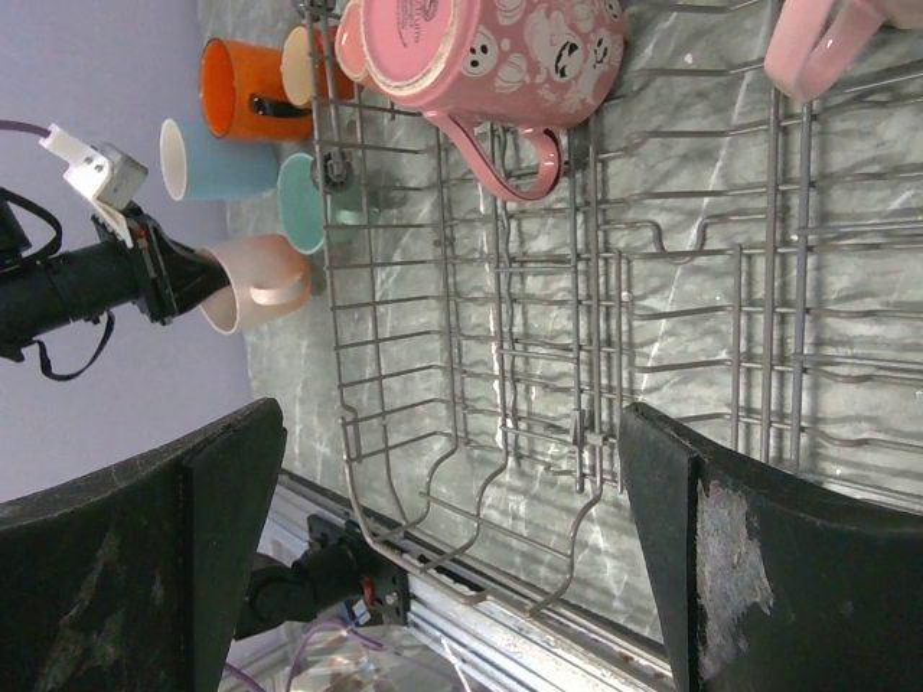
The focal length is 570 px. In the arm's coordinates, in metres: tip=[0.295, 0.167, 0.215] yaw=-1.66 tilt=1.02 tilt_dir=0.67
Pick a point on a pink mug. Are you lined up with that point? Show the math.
Pink mug: pixel (805, 61)
Spot straight below the gripper: (765, 319)
Offset right in the picture ≈ 0.028 m
Offset up in the picture ≈ 0.103 m
Picture right, in the arm's axes = (cos(yaw), sin(yaw)) = (cos(-1.66), sin(-1.66)) = (-0.089, -0.996)
Picture up, in the arm's axes = (-sin(yaw), cos(yaw)) = (0.996, -0.089)
Move = offset right × picture right + offset up × picture up = 0.028 × (-0.089, -0.996) + 0.103 × (0.996, -0.089) = (0.100, -0.037) m
New position = tip + move = (0.295, 0.167) + (0.100, -0.037) = (0.395, 0.130) m
Distance to move = √(0.100² + (-0.037)²) = 0.107 m
Lined up (within 0.02 m)? 0.107 ≥ 0.02, so no
